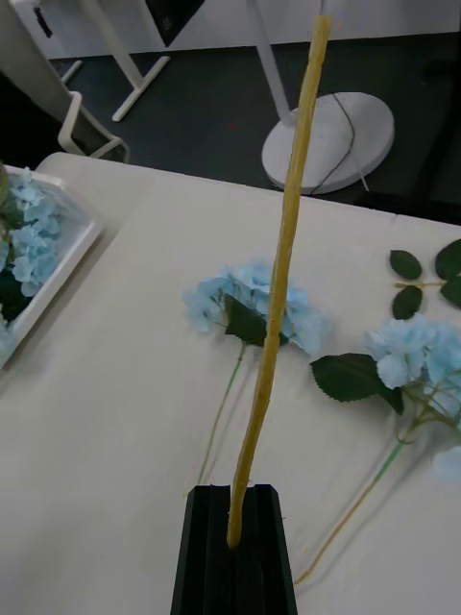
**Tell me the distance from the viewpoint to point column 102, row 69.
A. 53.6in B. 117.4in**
B. 117.4in

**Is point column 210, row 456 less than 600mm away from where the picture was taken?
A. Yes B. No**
A. Yes

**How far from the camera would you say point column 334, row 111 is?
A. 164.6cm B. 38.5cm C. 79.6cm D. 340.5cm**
A. 164.6cm

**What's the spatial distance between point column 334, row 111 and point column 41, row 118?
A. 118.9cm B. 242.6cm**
A. 118.9cm

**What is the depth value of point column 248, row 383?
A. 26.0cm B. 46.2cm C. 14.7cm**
B. 46.2cm

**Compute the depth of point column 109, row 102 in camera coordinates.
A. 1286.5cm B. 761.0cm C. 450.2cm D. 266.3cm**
D. 266.3cm

